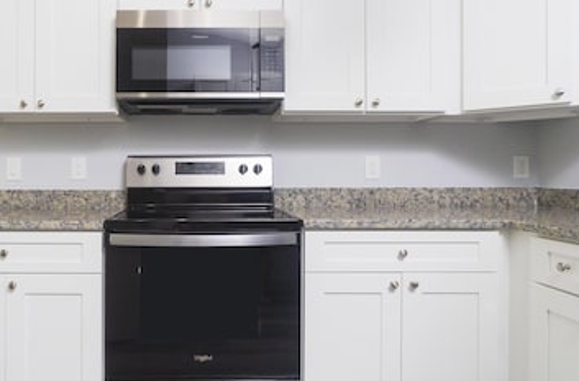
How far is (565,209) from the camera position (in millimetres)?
2465

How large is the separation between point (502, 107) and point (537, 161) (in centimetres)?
64

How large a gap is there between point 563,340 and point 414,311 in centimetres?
47

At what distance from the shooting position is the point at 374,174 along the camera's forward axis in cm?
255

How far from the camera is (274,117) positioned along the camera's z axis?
2.38 m

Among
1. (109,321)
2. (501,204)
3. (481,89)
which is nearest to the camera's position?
(109,321)

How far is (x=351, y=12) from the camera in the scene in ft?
7.06

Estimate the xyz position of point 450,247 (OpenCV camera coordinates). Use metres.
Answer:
(0.61, 0.21, 2.06)

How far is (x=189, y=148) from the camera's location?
2365mm

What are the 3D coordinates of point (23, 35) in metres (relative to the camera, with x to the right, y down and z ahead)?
(-1.16, -0.67, 1.92)

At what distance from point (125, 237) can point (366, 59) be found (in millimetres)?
1279

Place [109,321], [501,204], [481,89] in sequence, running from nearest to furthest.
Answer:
[109,321] → [481,89] → [501,204]

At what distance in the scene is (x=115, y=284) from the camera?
71.5 inches

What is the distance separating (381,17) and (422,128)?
2.15ft

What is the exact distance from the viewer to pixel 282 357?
1.95m

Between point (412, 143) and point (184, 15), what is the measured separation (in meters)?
1.31

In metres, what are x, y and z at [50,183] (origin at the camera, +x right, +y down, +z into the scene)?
(-1.19, -0.03, 2.26)

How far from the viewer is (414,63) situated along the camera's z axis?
7.27 feet

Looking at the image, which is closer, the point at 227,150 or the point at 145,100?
the point at 145,100

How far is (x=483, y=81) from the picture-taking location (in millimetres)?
2192

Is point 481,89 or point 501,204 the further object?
point 501,204

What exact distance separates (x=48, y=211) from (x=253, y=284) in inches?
43.8

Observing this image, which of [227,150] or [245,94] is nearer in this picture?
[245,94]
